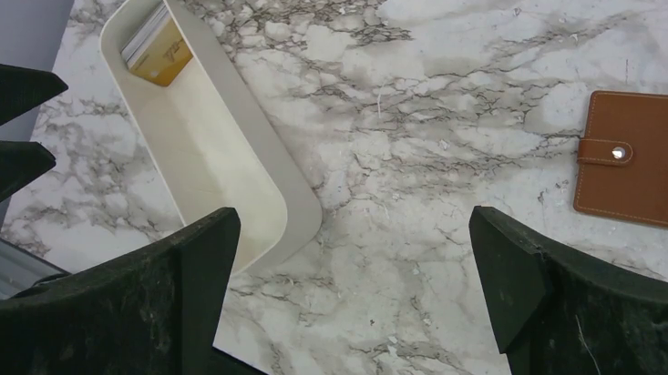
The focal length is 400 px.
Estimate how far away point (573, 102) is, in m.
0.35
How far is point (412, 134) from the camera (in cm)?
39.3
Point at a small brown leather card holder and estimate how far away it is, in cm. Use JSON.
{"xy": [636, 143], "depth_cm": 31.5}
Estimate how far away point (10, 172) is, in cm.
17.6
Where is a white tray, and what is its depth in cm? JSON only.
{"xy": [226, 166], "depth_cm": 46.2}
